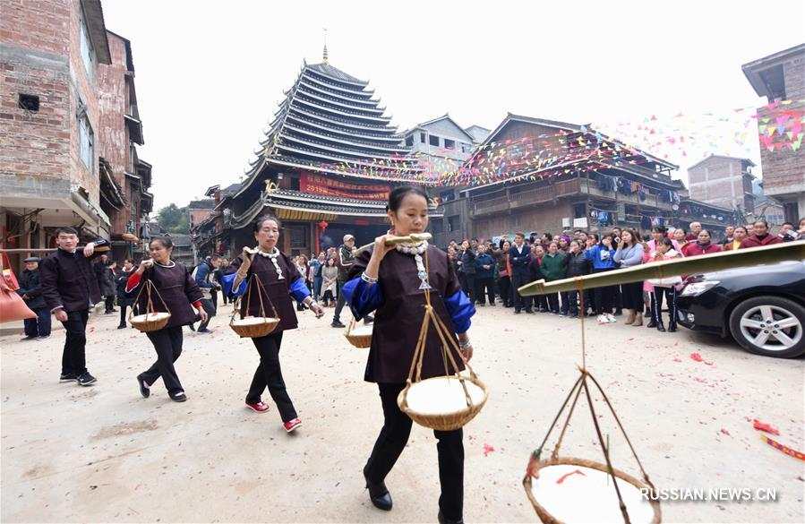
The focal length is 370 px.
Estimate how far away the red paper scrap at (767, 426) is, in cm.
273.2
